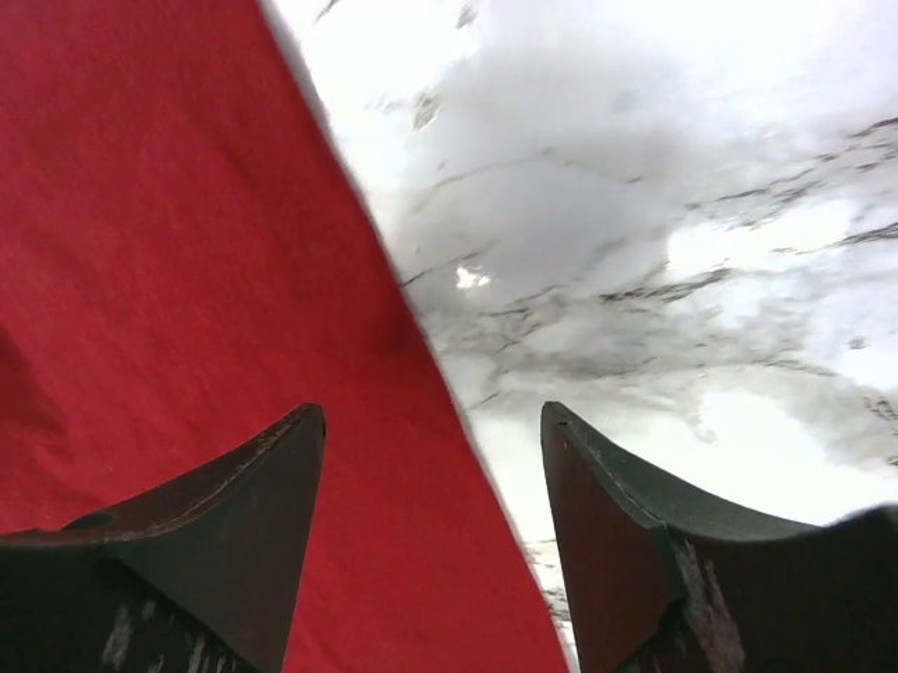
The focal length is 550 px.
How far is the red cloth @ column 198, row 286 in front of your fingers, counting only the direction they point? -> 36 millimeters.
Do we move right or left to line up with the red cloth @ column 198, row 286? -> Left.
